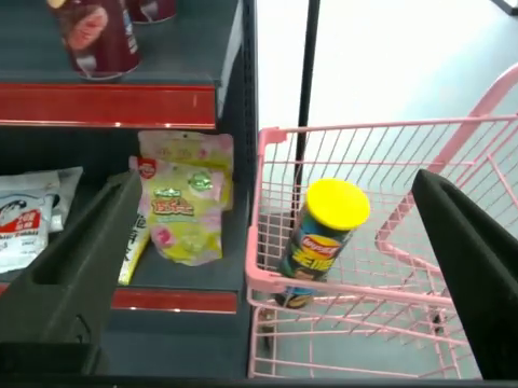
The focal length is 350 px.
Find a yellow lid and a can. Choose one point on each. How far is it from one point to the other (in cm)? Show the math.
Yellow lid: at (337, 199), depth: about 38.1 cm
Can: at (94, 21), depth: about 30.0 cm
Offset across the image: about 27.5 cm
Depth offset = 38.1 - 30.0 = 8.1 cm
Total distance = sqrt(offset across the image^2 + depth offset^2) = sqrt(27.5^2 + 8.1^2) = 28.7 cm
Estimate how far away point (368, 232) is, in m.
1.287
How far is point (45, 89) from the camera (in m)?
0.346
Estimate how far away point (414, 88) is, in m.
2.177
